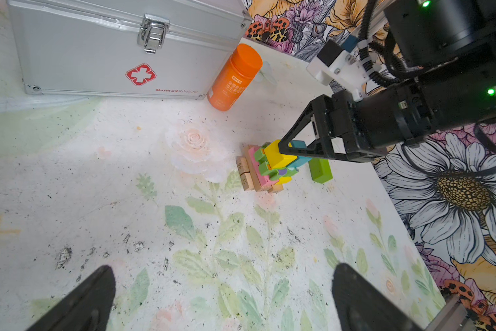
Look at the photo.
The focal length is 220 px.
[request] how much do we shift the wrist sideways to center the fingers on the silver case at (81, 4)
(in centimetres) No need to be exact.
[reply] 13 centimetres left.
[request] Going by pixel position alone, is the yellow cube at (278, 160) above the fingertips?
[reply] Yes.
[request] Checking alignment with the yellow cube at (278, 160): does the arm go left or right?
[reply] Right.
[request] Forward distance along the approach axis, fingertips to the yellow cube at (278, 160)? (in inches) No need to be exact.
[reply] 9 inches.
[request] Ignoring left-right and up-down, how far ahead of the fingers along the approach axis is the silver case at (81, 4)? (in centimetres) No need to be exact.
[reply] 19 centimetres.
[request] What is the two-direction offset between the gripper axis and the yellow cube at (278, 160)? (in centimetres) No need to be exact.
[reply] 8 centimetres right, then 7 centimetres down.
